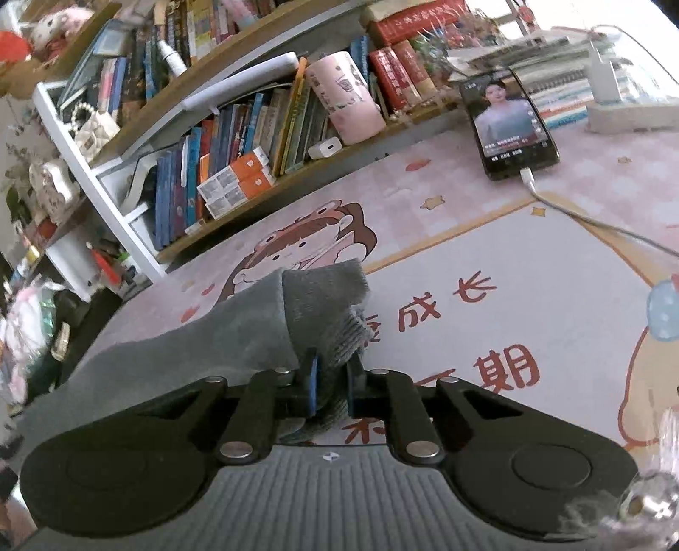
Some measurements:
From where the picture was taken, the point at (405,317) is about 18.8 centimeters away.
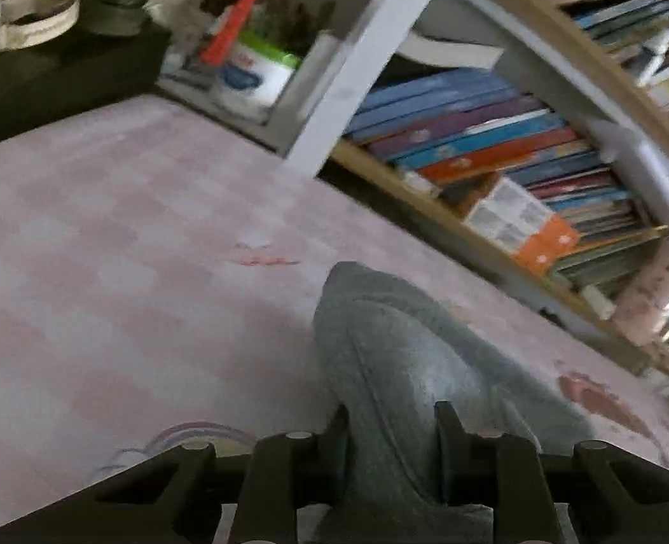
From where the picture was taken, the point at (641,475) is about 6.7 centimeters away.
